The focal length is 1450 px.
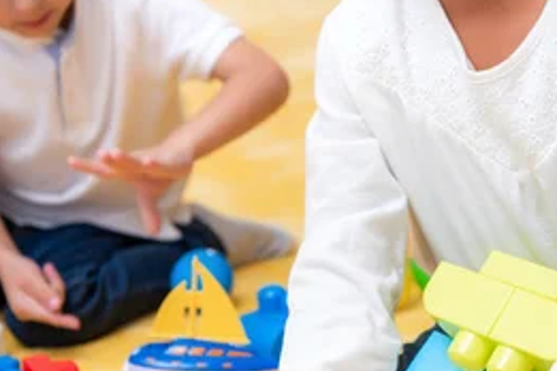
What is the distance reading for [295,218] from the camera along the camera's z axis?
166 cm

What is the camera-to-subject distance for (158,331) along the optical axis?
1.28 meters

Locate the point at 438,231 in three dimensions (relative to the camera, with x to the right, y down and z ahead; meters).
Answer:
(0.12, 0.03, 1.04)

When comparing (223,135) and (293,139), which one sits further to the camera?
(293,139)

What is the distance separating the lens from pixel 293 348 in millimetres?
962

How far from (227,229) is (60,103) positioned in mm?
224

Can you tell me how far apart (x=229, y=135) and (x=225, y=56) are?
87 millimetres

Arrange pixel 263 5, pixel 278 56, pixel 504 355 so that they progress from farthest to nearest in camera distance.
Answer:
pixel 263 5 → pixel 278 56 → pixel 504 355

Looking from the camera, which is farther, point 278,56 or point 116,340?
point 278,56

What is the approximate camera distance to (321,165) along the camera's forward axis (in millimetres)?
1025

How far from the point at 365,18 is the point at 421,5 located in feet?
0.14

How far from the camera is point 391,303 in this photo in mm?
1017

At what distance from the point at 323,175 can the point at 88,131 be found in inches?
18.4

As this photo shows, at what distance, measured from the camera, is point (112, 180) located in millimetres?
1441

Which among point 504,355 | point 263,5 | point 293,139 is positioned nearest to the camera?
point 504,355

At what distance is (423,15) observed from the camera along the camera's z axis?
1002 millimetres

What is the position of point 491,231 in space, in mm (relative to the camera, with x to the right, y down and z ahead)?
(151, 33, 1019)

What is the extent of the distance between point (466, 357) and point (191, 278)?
46cm

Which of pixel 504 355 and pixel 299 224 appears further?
pixel 299 224

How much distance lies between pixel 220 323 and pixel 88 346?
200 mm

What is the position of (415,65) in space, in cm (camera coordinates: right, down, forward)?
(9, -8, 99)

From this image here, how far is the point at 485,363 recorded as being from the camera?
3.02 feet

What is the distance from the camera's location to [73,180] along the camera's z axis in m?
1.48
